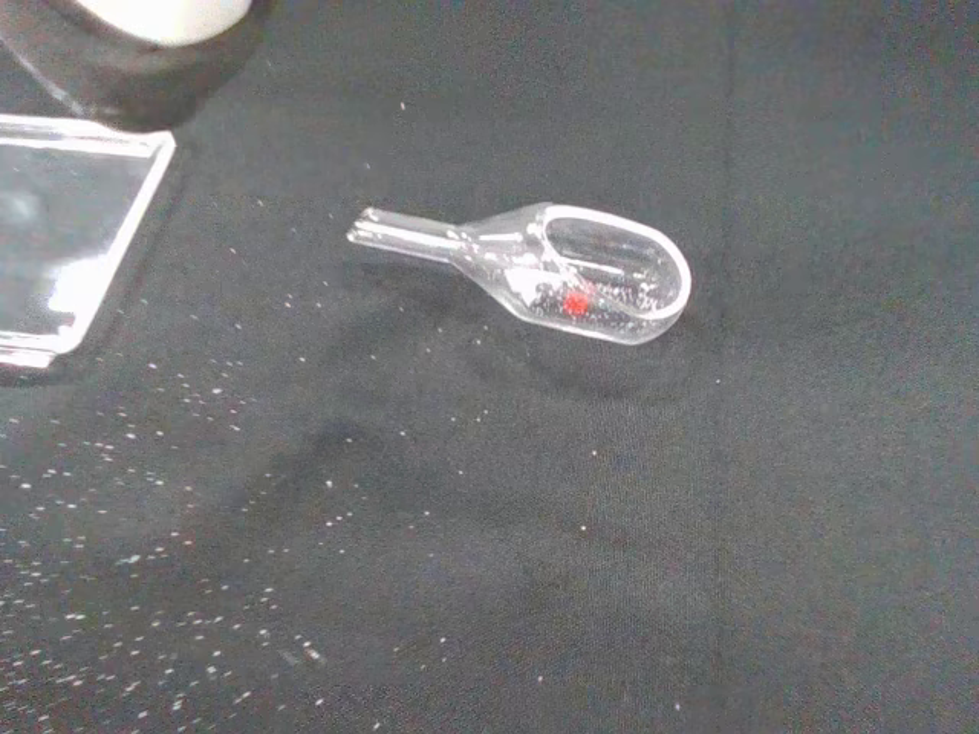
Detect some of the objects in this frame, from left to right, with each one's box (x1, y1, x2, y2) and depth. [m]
clear plastic tray: [0, 115, 176, 369], 0.324 m
clear glass scoop: [347, 203, 691, 344], 0.284 m

